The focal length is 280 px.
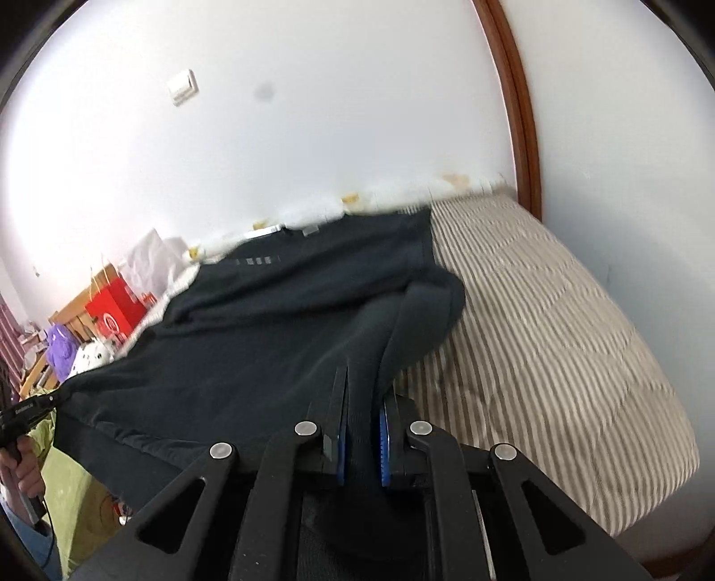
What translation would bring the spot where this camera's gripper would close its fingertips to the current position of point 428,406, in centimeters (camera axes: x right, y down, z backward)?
(4.8, 4.3, -6.6)

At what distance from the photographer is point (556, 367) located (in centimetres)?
18.0

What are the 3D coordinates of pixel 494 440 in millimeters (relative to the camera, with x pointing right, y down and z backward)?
(87, 93, -153)

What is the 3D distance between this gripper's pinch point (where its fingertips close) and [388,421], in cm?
4.5

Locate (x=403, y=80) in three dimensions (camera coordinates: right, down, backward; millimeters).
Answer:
(85, -462, -443)

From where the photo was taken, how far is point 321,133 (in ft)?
1.742

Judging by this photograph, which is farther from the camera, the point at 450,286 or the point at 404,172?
the point at 404,172

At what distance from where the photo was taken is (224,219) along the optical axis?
670mm

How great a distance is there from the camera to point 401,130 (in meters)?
0.512

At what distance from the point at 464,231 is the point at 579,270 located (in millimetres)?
198

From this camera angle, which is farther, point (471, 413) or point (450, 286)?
point (450, 286)

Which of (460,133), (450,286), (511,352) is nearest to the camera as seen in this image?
(511,352)

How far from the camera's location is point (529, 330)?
22.2cm

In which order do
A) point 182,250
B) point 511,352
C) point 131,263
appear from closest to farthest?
point 511,352 → point 131,263 → point 182,250

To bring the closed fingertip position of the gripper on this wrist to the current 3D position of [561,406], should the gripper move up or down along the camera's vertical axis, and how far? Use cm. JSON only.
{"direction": "down", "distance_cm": 4.0}

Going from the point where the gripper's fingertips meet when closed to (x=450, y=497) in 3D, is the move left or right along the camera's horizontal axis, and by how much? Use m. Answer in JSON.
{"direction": "right", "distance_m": 0.019}

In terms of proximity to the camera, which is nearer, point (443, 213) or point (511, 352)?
point (511, 352)

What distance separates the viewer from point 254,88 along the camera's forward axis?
1.526 feet

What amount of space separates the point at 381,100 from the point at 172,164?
23.09 inches

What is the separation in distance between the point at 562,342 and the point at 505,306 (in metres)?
0.075

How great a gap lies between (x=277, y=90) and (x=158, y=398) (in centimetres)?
63.7

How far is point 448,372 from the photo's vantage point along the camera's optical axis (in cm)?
21.4

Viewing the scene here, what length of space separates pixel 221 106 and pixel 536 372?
78.0 centimetres

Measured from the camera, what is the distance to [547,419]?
0.149 meters

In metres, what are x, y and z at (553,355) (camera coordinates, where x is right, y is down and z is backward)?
(0.161, 0.046, -0.191)

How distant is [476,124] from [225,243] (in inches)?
26.68

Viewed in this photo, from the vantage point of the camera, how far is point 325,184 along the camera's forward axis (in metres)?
0.602
